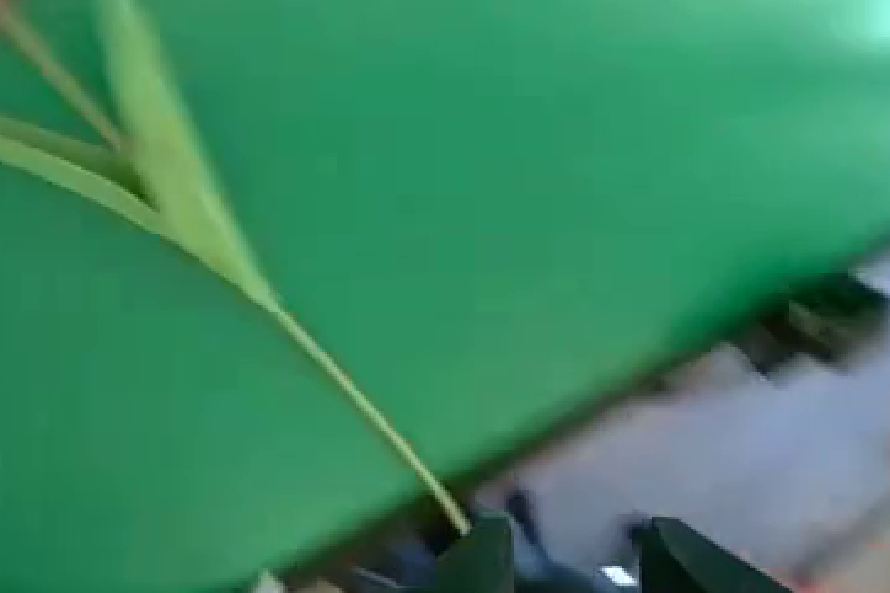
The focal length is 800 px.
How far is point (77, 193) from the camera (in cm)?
23.5
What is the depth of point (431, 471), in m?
0.362
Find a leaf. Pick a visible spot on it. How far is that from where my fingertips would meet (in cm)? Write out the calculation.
Where the fingertips would meet: pixel (556, 548), depth ≈ 11.0 cm
Leaf: pixel (165, 146), depth ≈ 24.0 cm
Forward = object depth - fingertip depth = 24.0 - 11.0 = 13.0 cm
Right of the fingertips ≈ -10.6 cm
Down from the fingertips ≈ -9.8 cm
Total distance = √(forward² + right² + down²) = √(13.0² + (-10.6)² + (-9.8)²) = 19.4 cm
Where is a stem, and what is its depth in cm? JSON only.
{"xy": [291, 326], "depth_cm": 29.2}
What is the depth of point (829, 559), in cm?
257.3
